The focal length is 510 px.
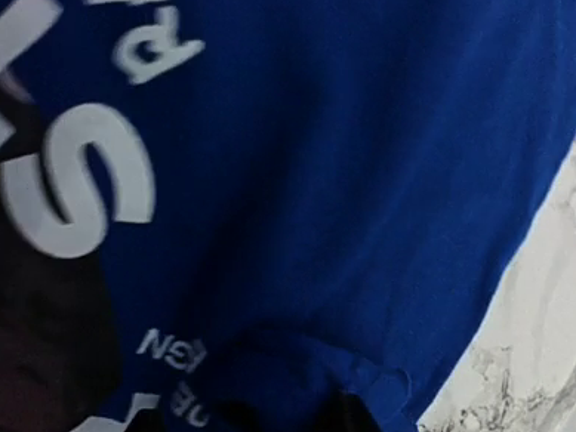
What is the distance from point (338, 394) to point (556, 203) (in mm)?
150

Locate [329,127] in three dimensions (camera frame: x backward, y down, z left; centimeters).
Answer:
(-11.5, -2.0, -1.0)

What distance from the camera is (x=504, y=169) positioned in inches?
6.37

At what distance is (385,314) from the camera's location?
0.145 meters

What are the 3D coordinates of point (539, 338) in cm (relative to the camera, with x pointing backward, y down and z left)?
(-22.8, 6.1, -12.5)

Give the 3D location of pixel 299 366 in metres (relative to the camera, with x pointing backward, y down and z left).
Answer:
(-0.114, 0.034, -0.003)

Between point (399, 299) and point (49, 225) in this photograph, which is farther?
point (399, 299)

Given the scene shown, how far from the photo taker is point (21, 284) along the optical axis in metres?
0.090

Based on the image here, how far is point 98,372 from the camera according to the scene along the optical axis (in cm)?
10.4

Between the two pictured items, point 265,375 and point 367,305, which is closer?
point 265,375

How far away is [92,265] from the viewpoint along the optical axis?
97 mm

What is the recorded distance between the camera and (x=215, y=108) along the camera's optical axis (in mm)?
101

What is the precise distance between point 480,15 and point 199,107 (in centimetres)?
9.0

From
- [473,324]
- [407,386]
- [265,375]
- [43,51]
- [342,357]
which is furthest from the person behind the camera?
[473,324]

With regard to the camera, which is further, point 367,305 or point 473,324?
point 473,324

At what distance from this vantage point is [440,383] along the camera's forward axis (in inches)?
7.01

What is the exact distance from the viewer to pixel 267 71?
0.341 ft

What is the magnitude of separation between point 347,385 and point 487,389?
120 millimetres

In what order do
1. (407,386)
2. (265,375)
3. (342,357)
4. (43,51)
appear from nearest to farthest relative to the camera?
(43,51) < (265,375) < (342,357) < (407,386)

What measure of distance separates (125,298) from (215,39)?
5.6cm

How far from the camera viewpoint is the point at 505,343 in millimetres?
207

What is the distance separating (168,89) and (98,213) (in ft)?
0.092

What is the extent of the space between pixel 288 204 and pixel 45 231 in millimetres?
52
